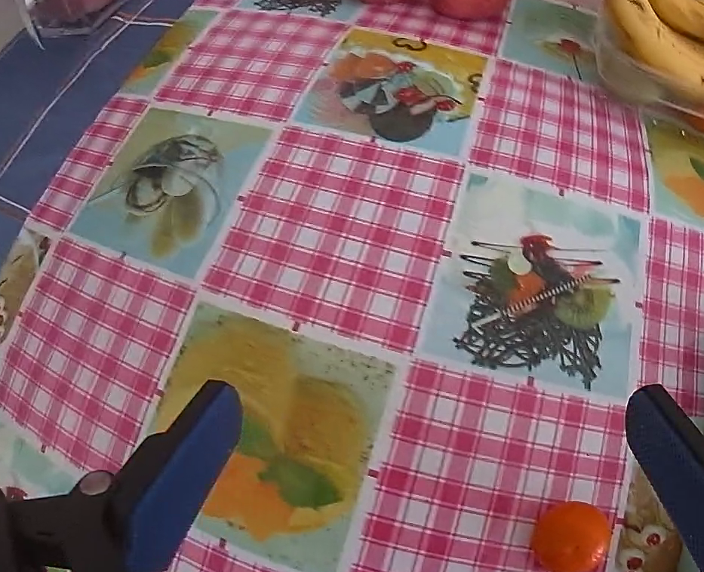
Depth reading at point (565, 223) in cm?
~24.5 cm

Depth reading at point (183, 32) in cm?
~34.5 cm

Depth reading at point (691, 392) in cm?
~19.9 cm

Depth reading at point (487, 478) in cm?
~19.6 cm

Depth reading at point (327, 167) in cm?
~27.3 cm

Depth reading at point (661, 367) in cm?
~20.8 cm

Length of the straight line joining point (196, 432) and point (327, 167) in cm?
~21.0 cm

